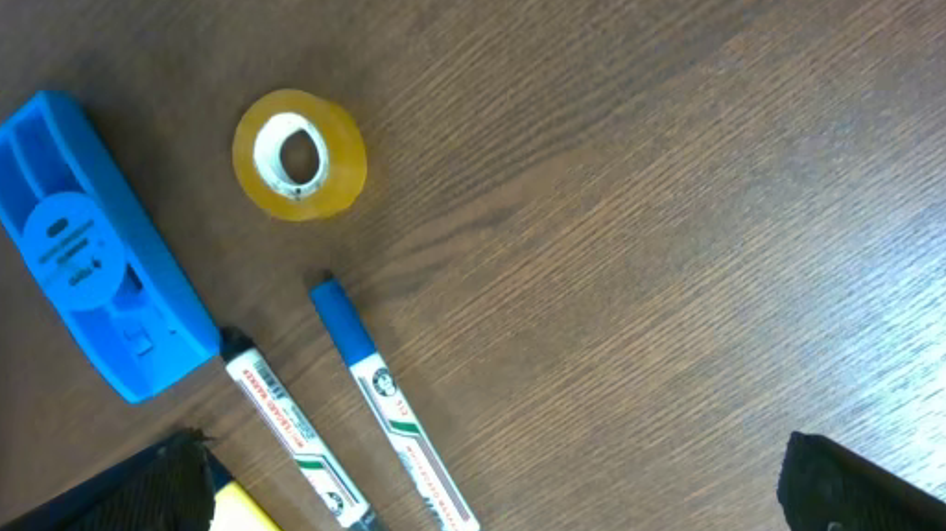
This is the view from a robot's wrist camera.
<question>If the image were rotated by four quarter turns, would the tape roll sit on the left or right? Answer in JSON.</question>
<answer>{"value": "left"}</answer>
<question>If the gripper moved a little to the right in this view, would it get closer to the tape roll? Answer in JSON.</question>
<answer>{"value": "no"}</answer>
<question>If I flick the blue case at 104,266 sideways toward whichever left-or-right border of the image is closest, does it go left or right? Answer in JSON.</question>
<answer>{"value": "left"}</answer>
